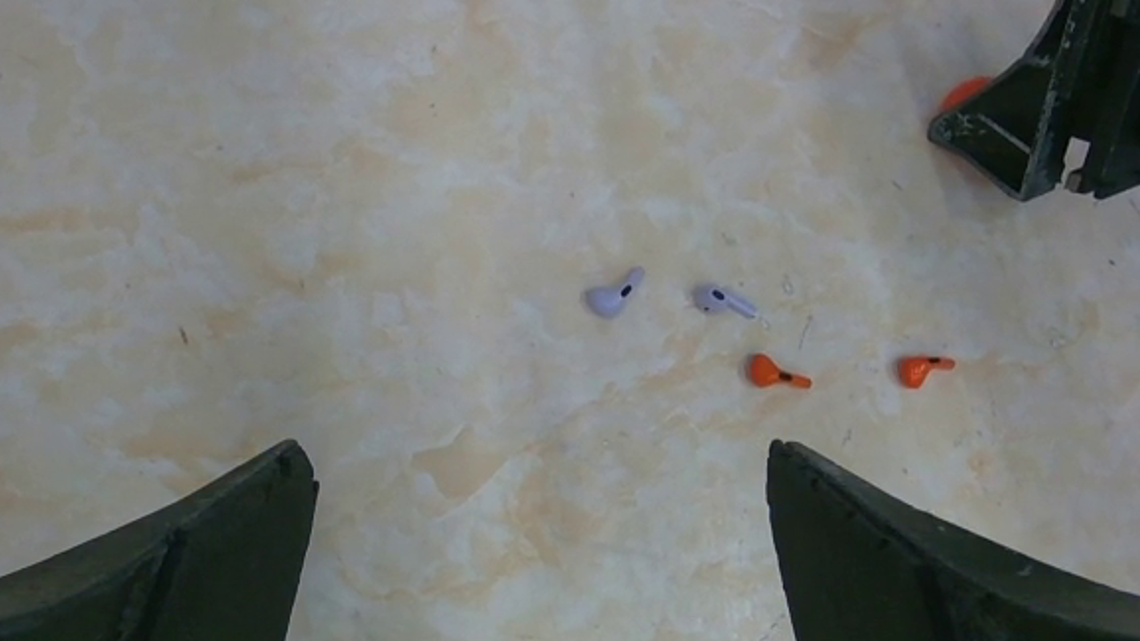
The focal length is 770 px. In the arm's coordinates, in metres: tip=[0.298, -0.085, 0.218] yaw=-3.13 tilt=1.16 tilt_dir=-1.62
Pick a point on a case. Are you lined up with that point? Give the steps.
Case: at (963, 93)
Going straight down, the gripper lands at: (484, 533)
Offset right in the image ~ 0.253 m
Offset up in the image ~ 0.232 m
Image right, in the arm's axes = (cos(yaw), sin(yaw)) = (cos(-3.13), sin(-3.13)) = (-1.000, -0.012)
Image up, in the arm's axes = (-sin(yaw), cos(yaw)) = (0.012, -1.000)
Move = offset right * image right + offset up * image up = 0.253 * (-1.000, -0.012) + 0.232 * (0.012, -1.000) = (-0.250, -0.235) m
Target = tip + move = (0.298, -0.085) + (-0.250, -0.235) = (0.048, -0.320) m
Length of the move = sqrt((-0.250)**2 + (-0.235)**2) = 0.343 m
Lined up (within 0.02 m)? 0.343 >= 0.02, so no
